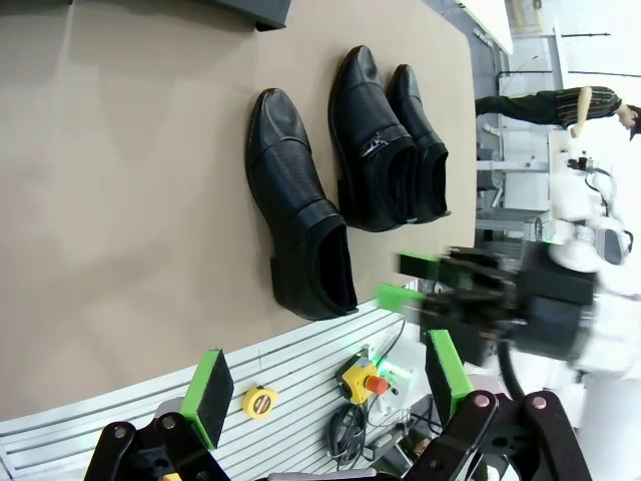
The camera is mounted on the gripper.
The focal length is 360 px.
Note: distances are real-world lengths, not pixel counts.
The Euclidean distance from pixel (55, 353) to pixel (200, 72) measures 32.0 centimeters.
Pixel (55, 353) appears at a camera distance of 26.7 centimeters.
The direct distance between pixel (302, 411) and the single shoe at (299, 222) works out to 50.8 centimeters.
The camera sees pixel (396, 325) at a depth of 92.5 centimeters.
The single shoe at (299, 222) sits 37.5 centimeters from the camera.
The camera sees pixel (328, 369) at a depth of 75.8 centimeters.
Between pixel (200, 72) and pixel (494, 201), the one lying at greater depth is pixel (494, 201).
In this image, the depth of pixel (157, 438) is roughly 9.4 centimeters.
